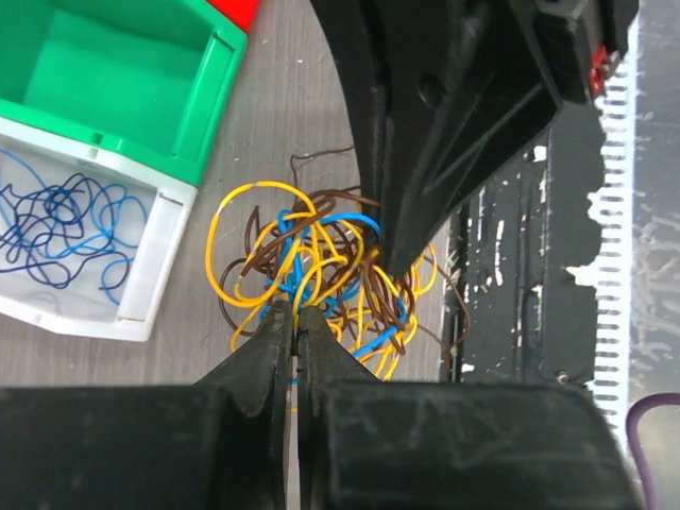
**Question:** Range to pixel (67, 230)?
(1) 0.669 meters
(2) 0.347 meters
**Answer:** 2

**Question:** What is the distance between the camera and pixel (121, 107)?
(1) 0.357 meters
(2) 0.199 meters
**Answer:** 1

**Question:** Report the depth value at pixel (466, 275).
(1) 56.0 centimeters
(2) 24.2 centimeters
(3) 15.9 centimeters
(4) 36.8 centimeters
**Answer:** 4

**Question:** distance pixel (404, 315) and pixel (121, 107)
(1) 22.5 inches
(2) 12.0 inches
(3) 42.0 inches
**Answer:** 2

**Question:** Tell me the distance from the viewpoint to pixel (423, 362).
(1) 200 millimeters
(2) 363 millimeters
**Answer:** 2

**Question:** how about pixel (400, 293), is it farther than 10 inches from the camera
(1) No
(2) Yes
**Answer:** 1

